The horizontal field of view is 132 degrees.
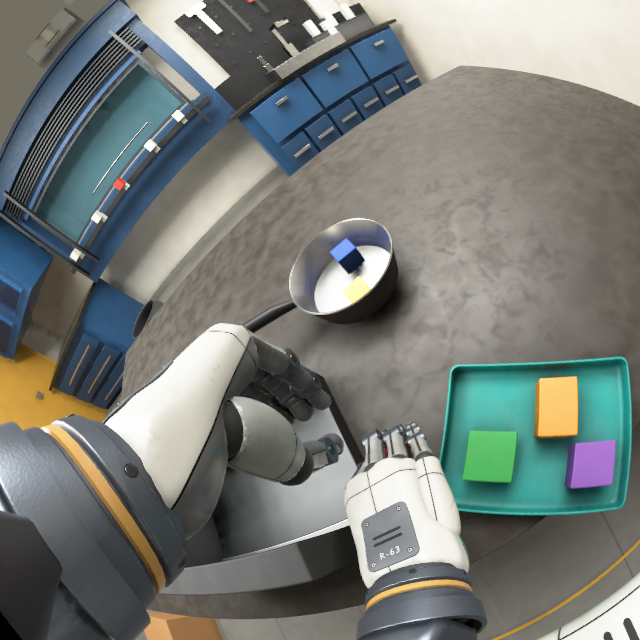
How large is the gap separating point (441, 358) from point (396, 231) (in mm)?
245

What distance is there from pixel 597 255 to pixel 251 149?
3341 millimetres

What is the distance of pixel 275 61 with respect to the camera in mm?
1929

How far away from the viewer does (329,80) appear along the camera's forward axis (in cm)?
188.3

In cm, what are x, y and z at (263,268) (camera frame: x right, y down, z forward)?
(-13.3, -12.1, 63.7)

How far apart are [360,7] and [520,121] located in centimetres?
322.3

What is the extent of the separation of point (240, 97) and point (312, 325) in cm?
288.9

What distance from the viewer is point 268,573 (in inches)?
5.18

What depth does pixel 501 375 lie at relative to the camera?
0.870 ft

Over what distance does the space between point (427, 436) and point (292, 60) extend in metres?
2.683

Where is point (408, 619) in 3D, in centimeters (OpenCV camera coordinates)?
(3.7, 12.5, 6.3)

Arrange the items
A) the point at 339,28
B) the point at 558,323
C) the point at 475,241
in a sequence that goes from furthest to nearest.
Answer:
the point at 339,28 → the point at 475,241 → the point at 558,323

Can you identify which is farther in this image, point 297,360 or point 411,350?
point 411,350

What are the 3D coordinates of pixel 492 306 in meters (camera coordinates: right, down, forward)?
(0.220, -0.017, 0.308)

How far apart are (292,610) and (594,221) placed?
712mm

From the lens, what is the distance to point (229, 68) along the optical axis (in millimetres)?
1940

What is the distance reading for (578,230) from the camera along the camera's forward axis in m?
0.263

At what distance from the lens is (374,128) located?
698 mm

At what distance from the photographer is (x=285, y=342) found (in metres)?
0.484

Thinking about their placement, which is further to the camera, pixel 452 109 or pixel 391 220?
pixel 452 109

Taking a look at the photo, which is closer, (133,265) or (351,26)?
(351,26)

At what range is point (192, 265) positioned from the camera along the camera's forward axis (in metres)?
3.174

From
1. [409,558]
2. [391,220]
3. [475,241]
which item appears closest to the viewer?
[409,558]
